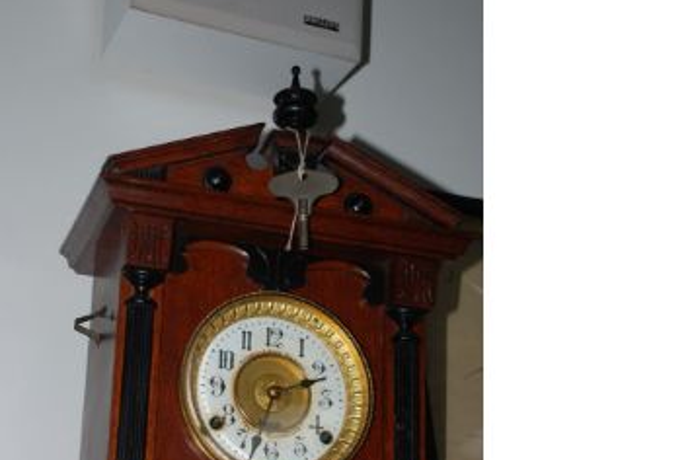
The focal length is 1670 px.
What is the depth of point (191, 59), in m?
1.383
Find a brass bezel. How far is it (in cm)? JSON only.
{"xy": [338, 351], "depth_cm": 118.9}
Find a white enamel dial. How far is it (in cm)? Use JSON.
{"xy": [275, 390], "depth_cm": 115.9}
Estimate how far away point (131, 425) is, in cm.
112.5
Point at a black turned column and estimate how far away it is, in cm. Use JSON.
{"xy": [135, 394], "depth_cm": 113.3}
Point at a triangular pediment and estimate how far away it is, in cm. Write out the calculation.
Position in the image: (281, 156)
Endpoints: (114, 156), (460, 215)
Apparent size = √((460 − 114)² + (215 − 156)²) = 351 px
True size ≈ 25.1 cm
Distance from the camera = focal length × true size ÷ apparent size = 1670 × 25.1 ÷ 351 = 119.4 cm
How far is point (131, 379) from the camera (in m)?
1.136
